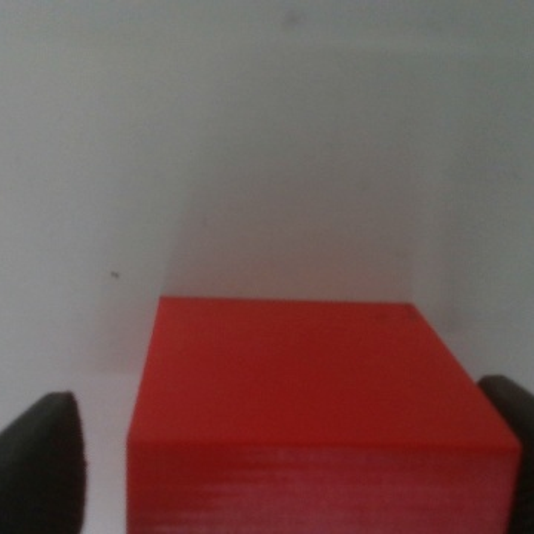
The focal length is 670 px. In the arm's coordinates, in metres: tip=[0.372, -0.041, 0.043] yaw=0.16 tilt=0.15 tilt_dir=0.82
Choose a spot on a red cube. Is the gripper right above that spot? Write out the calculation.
Red cube: at (318, 427)
Spot straight below the gripper: (283, 442)
Error right in the picture ≈ 0.002 m
Error up in the picture ≈ 0.013 m
Picture right, in the arm's axes = (cos(yaw), sin(yaw)) = (cos(0.16), sin(0.16)) = (0.987, 0.159)
Picture up, in the arm's axes = (-sin(yaw), cos(yaw)) = (-0.159, 0.987)
Move = error right × picture right + error up × picture up = 0.002 × (0.987, 0.159) + 0.013 × (-0.159, 0.987) = (0.000, 0.013) m
Target = tip + move = (0.372, -0.041) + (0.000, 0.013) = (0.372, -0.028) m
Distance to move = √(0.000² + 0.013²) = 0.013 m
Lined up (within 0.02 m)? 0.013 < 0.02, so yes
